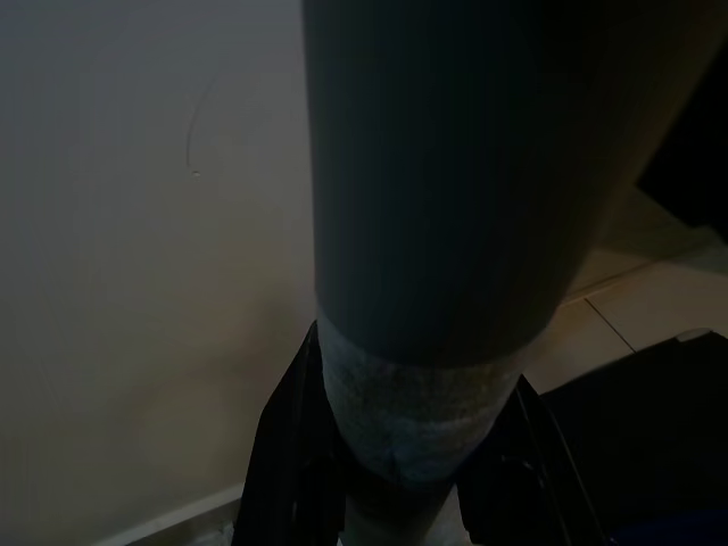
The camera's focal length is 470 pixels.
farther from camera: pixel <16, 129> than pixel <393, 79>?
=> Yep.
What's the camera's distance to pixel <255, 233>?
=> About 0.341m.
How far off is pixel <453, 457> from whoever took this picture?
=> About 0.065m.
